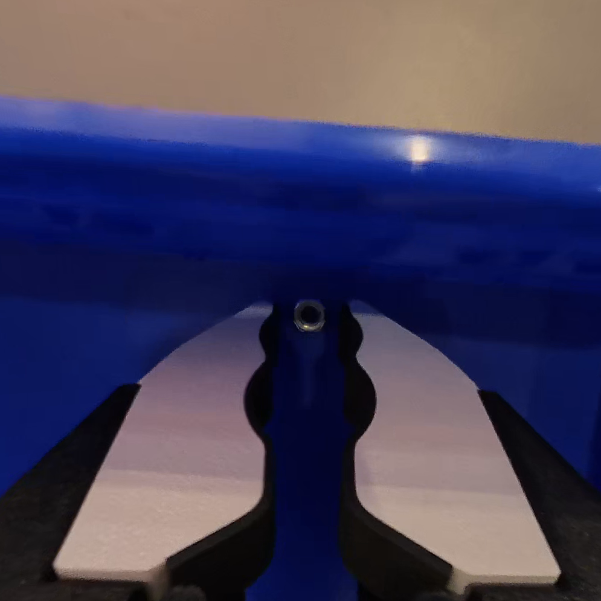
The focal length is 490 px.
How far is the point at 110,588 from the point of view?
59 mm

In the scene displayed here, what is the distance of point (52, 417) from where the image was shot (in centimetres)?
15.7

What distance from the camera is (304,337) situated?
151 millimetres

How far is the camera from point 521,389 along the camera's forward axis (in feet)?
0.49

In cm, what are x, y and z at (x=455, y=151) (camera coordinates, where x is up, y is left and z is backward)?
(1.4, -1.6, -4.9)

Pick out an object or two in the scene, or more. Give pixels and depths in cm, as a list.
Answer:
- small silver nut (309, 316): 14.9 cm
- blue bin (174, 159): 5.1 cm

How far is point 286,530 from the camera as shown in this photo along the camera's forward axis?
0.513 feet

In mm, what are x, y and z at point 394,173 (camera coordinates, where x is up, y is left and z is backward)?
(12, -10, -50)

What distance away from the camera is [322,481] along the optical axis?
0.15 m

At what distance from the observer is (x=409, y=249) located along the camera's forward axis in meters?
0.09

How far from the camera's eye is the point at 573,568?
6.1cm
